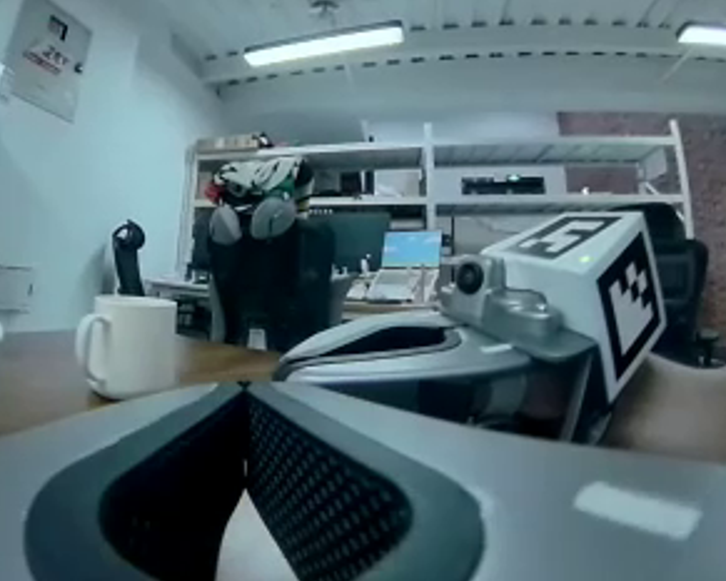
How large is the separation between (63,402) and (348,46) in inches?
101.11

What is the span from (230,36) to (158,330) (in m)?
3.089

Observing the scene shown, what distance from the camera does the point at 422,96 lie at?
2.975 m

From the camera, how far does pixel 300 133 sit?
3300mm

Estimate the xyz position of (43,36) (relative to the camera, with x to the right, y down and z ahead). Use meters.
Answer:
(-1.381, -1.104, 1.021)

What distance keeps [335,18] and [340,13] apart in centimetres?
7.0

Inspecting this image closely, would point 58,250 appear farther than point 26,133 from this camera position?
Yes

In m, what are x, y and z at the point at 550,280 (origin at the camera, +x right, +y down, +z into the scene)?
(0.084, -0.002, 0.170)

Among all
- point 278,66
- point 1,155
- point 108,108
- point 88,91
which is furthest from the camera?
point 278,66

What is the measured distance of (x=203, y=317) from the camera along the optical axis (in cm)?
232.0

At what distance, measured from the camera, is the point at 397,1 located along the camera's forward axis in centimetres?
224.5

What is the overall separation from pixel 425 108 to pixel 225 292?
2515 mm

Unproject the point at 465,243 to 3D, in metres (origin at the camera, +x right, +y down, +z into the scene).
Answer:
(0.831, -0.363, 3.106)

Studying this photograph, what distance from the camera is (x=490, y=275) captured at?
20.1cm

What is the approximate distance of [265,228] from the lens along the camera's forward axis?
3.259ft

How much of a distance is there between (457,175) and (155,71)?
248.6 cm

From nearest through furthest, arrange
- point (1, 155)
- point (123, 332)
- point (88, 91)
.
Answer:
1. point (123, 332)
2. point (1, 155)
3. point (88, 91)

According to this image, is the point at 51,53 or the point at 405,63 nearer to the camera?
the point at 51,53

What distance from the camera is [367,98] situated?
118.28 inches

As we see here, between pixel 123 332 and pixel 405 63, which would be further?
pixel 405 63

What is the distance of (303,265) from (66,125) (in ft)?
4.509

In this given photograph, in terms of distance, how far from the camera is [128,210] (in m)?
1.994

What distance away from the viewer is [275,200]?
101.3 centimetres
